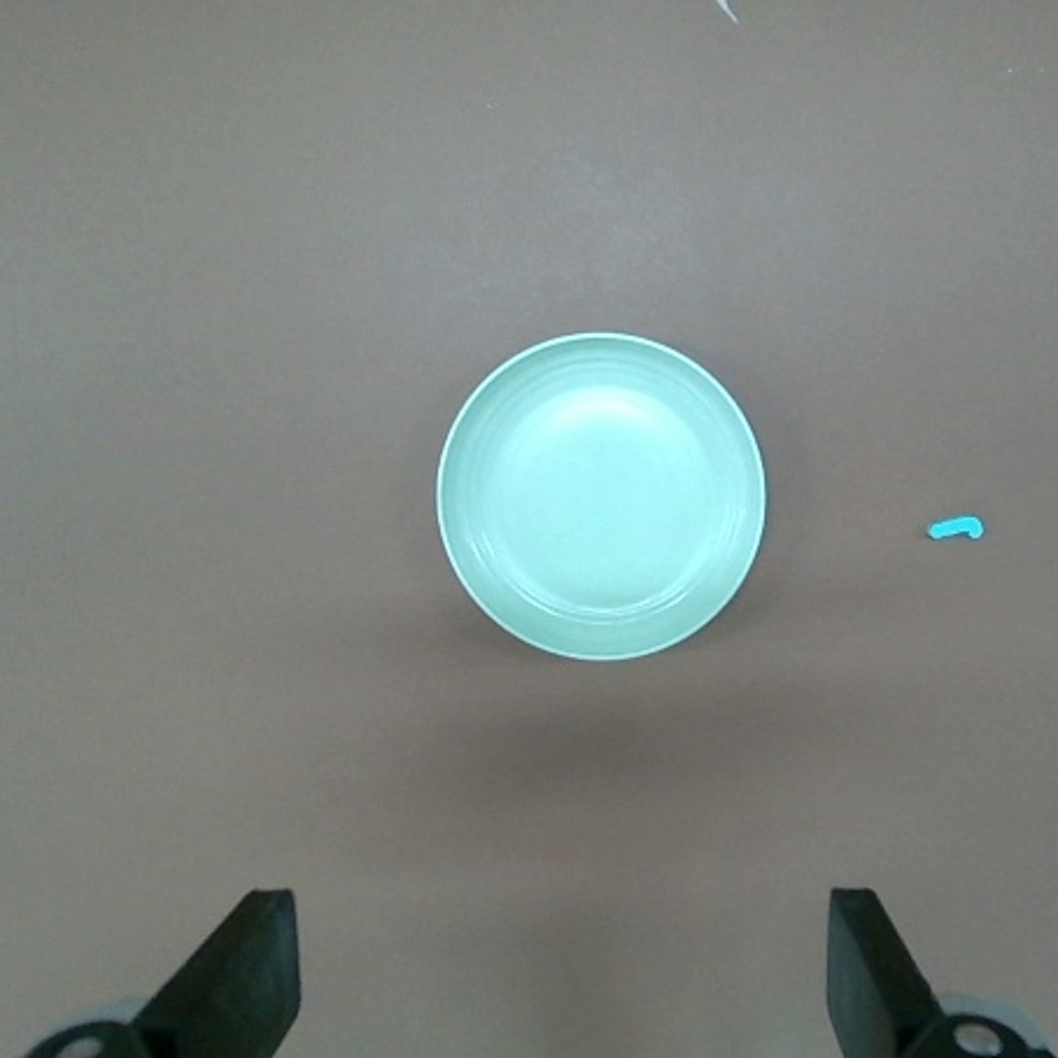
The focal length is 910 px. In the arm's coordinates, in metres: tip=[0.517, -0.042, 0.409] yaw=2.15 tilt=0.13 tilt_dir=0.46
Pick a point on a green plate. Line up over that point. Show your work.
Green plate: at (602, 476)
Where the gripper would land: (615, 524)
Gap right in the image ≈ -0.008 m
Gap up in the image ≈ 0.030 m
Image right, in the arm's axes = (cos(yaw), sin(yaw)) = (cos(2.15), sin(2.15)) = (-0.547, 0.837)
Image up, in the arm's axes = (-sin(yaw), cos(yaw)) = (-0.837, -0.547)
Move = gap right × image right + gap up × image up = -0.008 × (-0.547, 0.837) + 0.030 × (-0.837, -0.547) = (-0.021, -0.023) m
New position = tip + move = (0.517, -0.042) + (-0.021, -0.023) = (0.496, -0.065) m
Length of the move = √((-0.021)² + (-0.023)²) = 0.031 m
Lined up before the move (within 0.02 m)? 0.031 ≥ 0.02, so no
